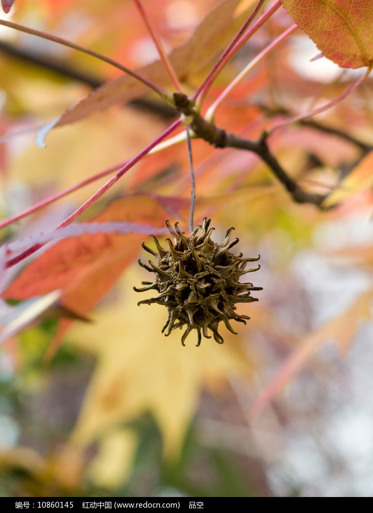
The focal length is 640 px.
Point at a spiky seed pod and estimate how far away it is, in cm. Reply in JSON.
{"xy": [198, 281], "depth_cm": 16.1}
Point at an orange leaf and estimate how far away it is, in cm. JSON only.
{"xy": [88, 259], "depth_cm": 19.4}
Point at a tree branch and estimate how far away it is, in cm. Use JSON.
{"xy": [244, 144], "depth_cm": 18.6}
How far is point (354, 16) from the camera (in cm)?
15.2
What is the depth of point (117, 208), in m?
0.189
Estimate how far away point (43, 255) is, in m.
0.184
